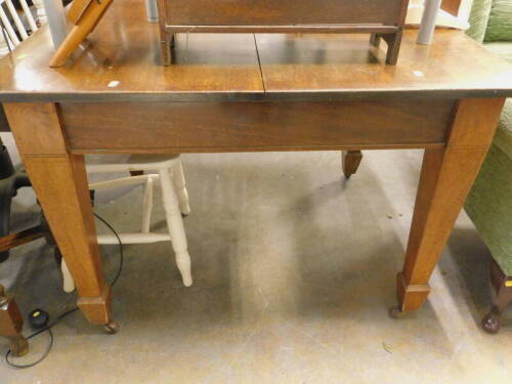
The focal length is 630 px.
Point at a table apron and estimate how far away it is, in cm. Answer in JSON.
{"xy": [252, 124], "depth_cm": 145.0}
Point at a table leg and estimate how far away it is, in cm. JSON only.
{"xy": [64, 200], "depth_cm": 154.5}
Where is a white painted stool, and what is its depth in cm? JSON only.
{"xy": [170, 203], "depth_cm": 184.5}
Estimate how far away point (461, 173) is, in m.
1.562
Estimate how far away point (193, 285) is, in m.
2.004
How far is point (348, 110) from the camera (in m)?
1.444
